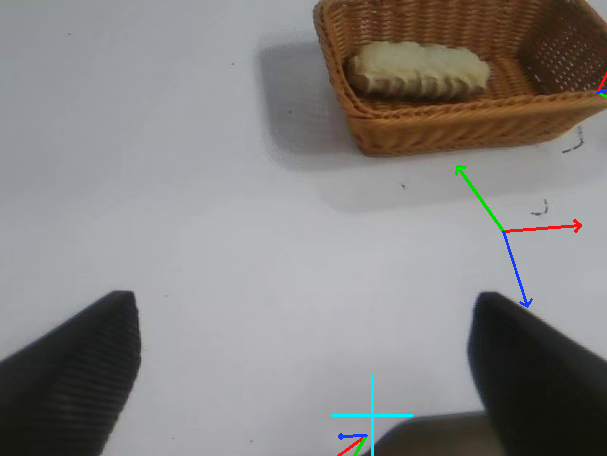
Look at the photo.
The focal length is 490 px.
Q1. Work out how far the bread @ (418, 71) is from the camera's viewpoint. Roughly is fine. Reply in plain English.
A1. I'd estimate 44cm.

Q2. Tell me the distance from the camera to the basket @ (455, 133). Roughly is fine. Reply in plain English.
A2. That's 41cm.

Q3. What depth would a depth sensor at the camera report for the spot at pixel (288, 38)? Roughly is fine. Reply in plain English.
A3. It's 54cm away.

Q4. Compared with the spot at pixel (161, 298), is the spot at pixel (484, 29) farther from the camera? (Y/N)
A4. Y.

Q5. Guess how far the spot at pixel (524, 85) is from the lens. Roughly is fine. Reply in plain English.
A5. Approximately 50cm.

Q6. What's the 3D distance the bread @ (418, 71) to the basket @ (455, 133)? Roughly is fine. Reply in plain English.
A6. roughly 7cm

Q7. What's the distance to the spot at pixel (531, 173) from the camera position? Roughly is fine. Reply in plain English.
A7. The spot at pixel (531, 173) sits about 43cm away.

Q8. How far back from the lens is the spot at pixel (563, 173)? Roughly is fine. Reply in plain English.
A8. Its depth is about 44cm.

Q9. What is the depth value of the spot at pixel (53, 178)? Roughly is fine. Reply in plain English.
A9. Maybe 42cm.

